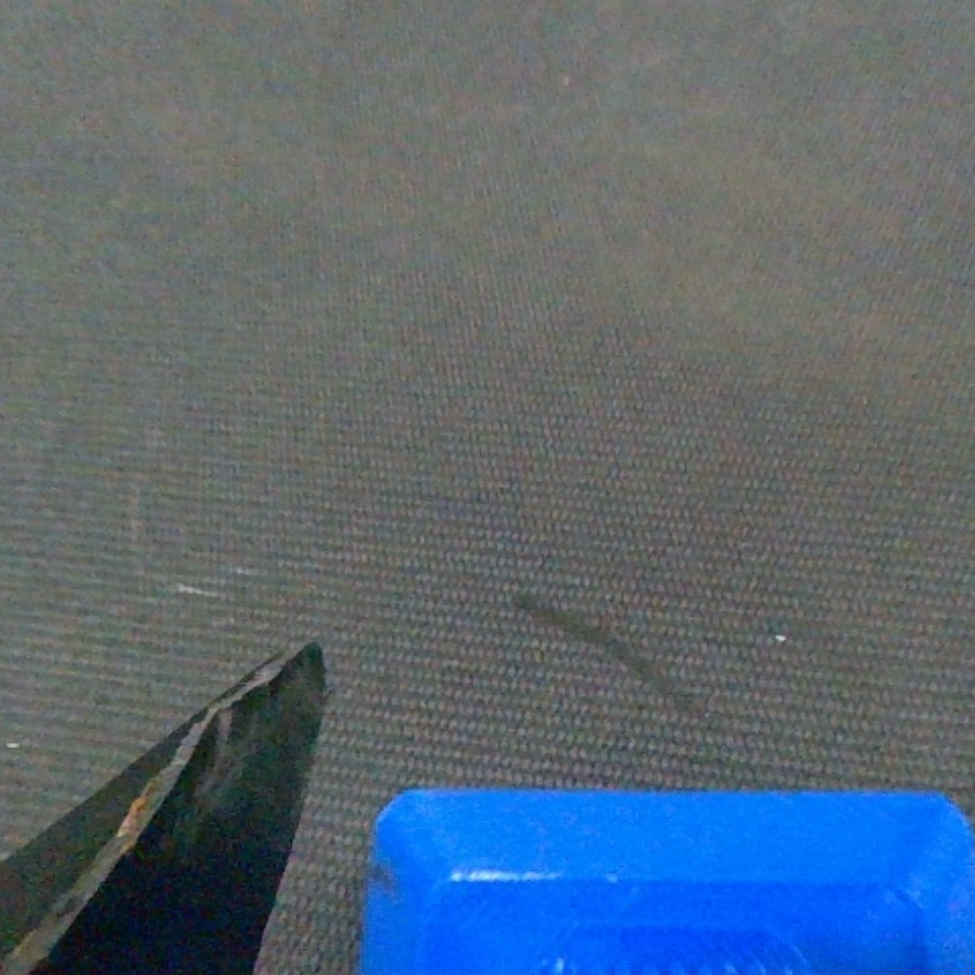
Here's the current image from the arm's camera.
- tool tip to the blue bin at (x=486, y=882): 3 cm
